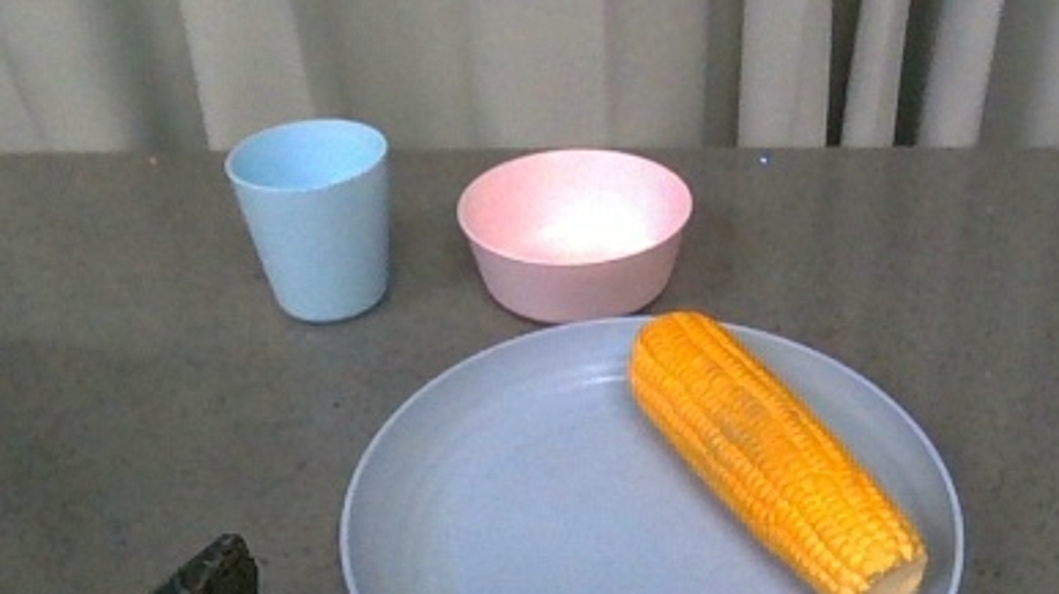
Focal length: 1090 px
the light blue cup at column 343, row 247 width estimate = 6.8 centimetres.
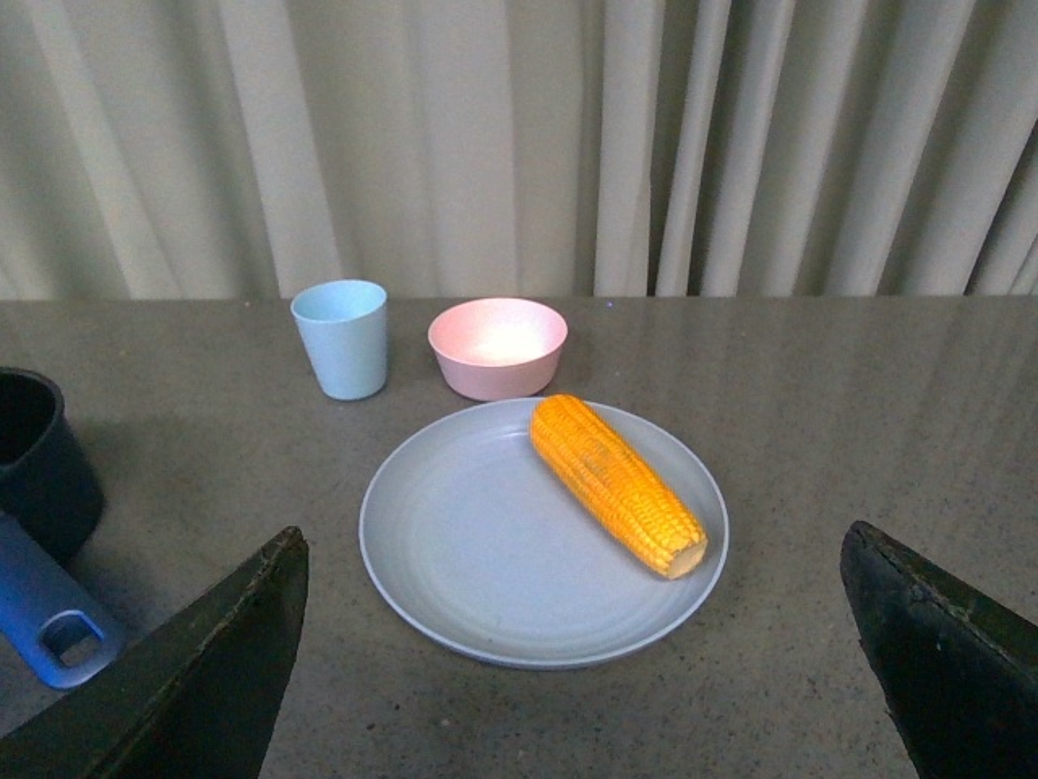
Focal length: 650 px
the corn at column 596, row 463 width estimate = 4.5 centimetres.
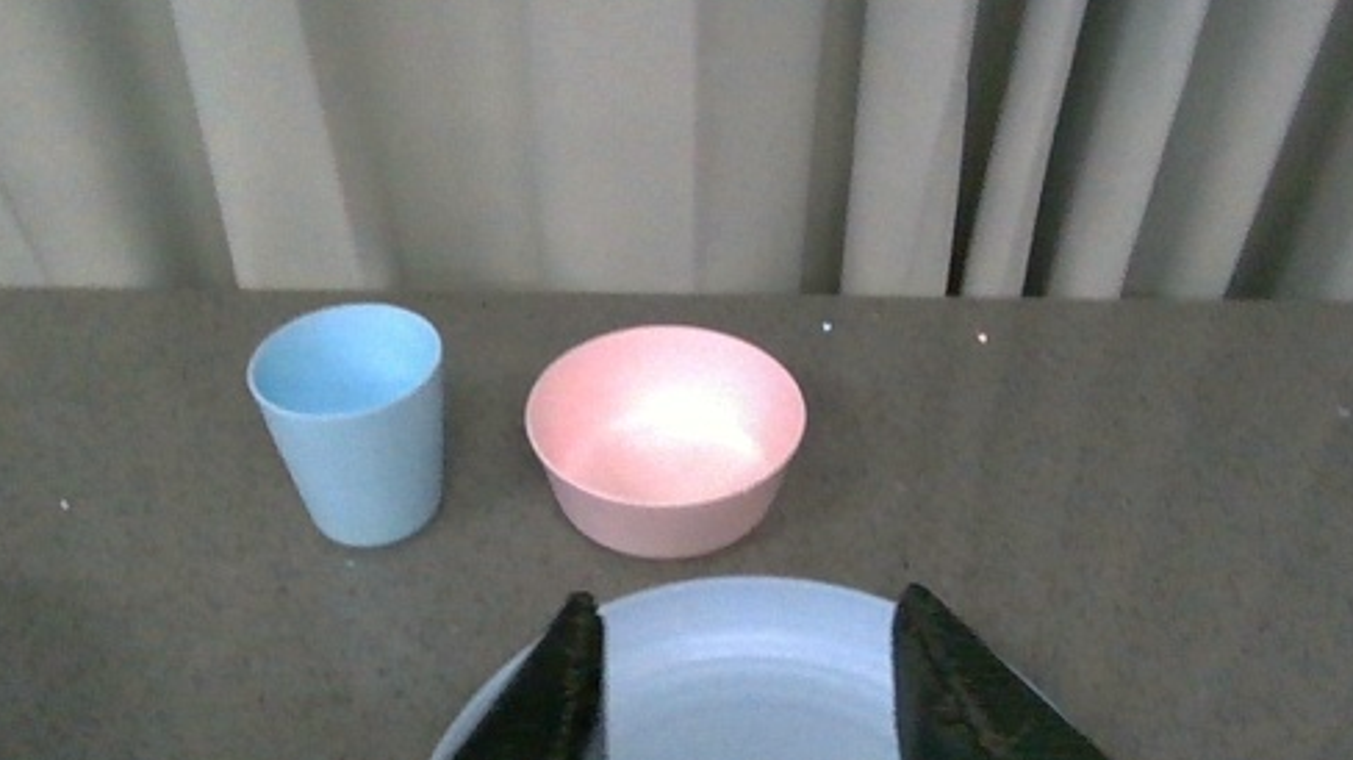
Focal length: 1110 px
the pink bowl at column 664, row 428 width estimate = 11.6 centimetres.
